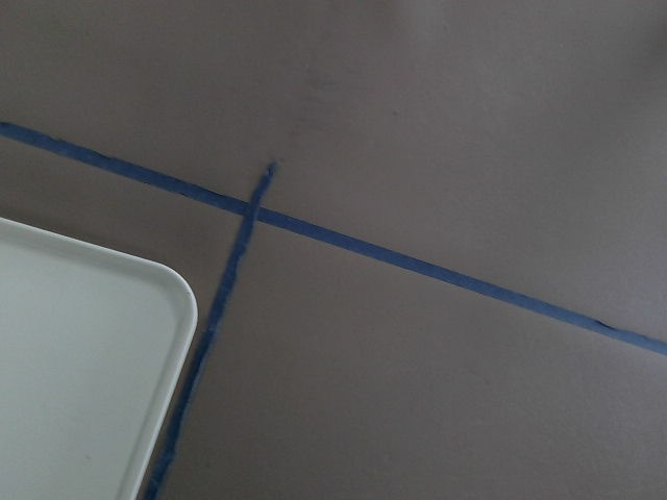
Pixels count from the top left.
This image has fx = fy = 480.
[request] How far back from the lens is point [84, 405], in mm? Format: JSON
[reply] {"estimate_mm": 290}
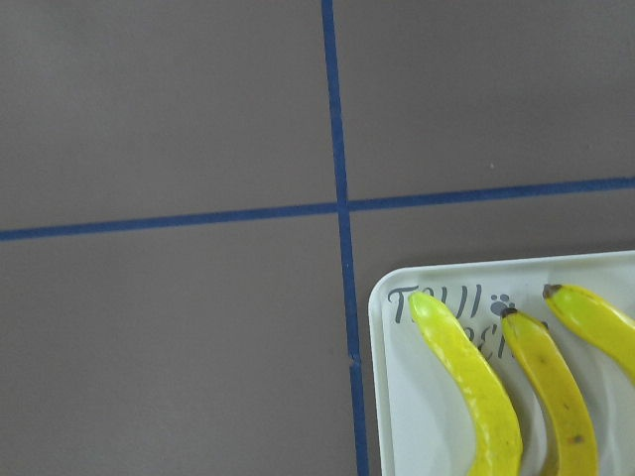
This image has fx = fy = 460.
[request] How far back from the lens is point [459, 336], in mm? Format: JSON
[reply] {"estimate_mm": 345}
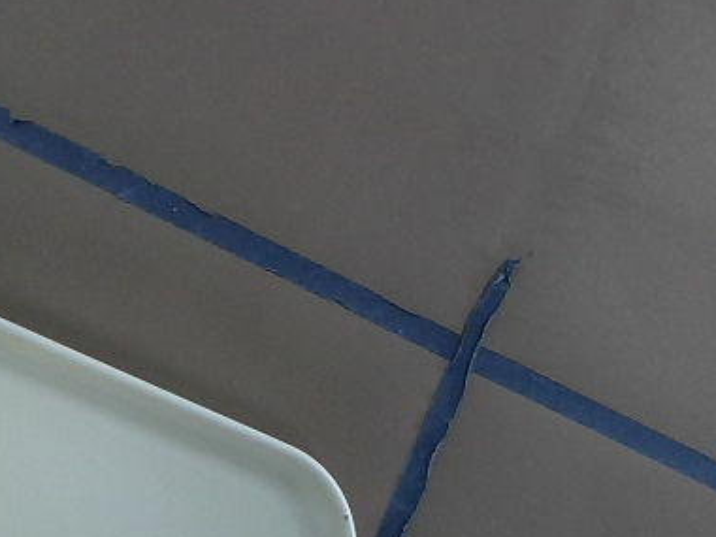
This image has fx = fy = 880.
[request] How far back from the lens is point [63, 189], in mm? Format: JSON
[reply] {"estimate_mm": 287}
